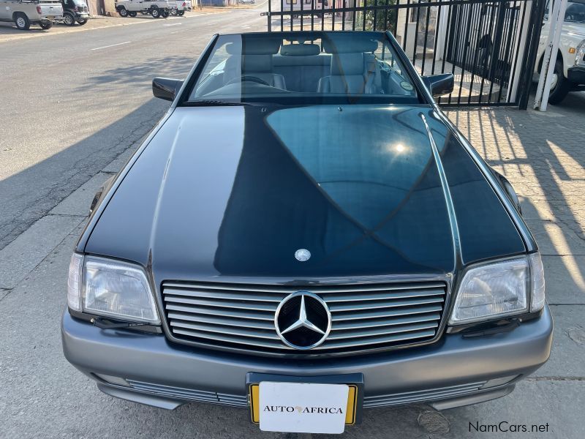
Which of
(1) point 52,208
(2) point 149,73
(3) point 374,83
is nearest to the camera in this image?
(3) point 374,83

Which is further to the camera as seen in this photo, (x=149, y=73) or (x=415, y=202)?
(x=149, y=73)

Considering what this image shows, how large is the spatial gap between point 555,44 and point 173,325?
6.73 m

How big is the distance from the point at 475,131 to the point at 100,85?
6.79 metres

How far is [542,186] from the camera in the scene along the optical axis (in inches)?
175

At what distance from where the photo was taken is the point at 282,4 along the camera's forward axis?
281 inches

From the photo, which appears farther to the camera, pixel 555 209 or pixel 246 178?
pixel 555 209

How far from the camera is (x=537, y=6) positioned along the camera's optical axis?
21.3ft

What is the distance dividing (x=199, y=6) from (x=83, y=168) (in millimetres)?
64053

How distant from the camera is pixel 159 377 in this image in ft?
5.33

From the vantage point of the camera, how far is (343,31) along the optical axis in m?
3.42

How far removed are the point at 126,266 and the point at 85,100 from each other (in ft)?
23.4

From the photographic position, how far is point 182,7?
3781cm

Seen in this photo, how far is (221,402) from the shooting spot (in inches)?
65.5

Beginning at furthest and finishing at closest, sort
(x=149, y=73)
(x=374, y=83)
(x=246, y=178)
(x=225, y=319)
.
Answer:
(x=149, y=73)
(x=374, y=83)
(x=246, y=178)
(x=225, y=319)

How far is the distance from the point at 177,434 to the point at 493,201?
62.8 inches

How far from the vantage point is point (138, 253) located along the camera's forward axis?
1680 millimetres

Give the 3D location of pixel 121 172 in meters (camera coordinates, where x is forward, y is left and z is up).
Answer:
(2.22, 0.78, 0.22)

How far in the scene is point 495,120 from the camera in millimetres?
6613

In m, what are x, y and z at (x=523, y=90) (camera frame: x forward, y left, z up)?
(6.94, -3.32, 1.85)

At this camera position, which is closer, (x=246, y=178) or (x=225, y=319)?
(x=225, y=319)

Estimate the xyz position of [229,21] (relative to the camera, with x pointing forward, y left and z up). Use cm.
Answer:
(3334, 431, 1362)

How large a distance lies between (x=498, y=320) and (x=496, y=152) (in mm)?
4150
